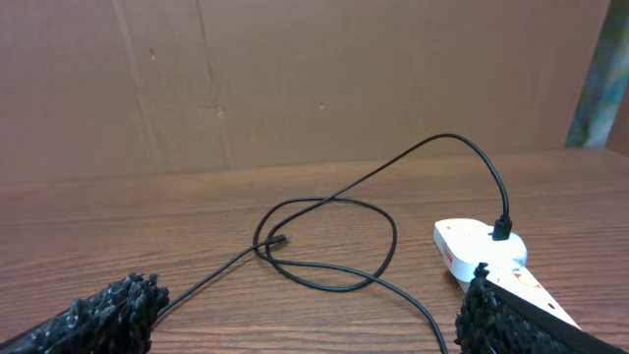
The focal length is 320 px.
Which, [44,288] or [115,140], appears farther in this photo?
[115,140]

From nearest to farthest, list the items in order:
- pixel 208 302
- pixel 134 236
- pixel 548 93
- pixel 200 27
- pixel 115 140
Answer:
pixel 208 302 < pixel 134 236 < pixel 200 27 < pixel 548 93 < pixel 115 140

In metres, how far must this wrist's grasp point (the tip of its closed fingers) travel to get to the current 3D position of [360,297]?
0.251

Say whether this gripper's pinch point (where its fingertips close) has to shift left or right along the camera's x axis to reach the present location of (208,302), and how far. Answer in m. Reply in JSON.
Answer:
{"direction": "left", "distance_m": 0.107}

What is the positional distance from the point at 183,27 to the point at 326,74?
257 millimetres

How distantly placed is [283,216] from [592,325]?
13.82 inches

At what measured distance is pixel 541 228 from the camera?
0.401m

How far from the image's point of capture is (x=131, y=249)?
425mm

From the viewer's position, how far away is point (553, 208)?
437 millimetres

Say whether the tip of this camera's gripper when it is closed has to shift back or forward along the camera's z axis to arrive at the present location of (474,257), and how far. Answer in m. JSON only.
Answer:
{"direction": "forward", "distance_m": 0.197}

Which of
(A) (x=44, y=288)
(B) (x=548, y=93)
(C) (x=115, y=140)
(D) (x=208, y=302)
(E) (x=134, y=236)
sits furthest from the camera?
(C) (x=115, y=140)

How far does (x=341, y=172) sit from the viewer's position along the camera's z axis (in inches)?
23.14

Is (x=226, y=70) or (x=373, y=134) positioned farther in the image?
(x=373, y=134)

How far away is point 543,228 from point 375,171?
25.2 cm

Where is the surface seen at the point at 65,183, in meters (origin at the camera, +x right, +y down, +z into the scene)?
(-0.500, 0.016, 0.641)

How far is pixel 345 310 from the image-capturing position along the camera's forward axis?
0.310 m

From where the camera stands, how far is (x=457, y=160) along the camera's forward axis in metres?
0.602

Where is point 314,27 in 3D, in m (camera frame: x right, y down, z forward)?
(0.004, -0.250, 0.536)

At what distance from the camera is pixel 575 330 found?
63 millimetres

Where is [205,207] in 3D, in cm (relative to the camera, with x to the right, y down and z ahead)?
(-16.9, 5.2, 50.9)

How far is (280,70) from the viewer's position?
56.5cm

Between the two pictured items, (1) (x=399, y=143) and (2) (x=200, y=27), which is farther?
(1) (x=399, y=143)

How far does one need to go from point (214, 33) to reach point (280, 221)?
34.2 centimetres

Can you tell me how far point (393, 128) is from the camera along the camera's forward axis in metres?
0.606

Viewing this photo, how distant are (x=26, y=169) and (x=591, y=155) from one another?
3.628ft

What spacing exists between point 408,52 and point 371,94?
93 mm

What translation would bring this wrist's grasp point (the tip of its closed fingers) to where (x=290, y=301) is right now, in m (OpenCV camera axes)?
(-0.021, 0.093, 0.230)
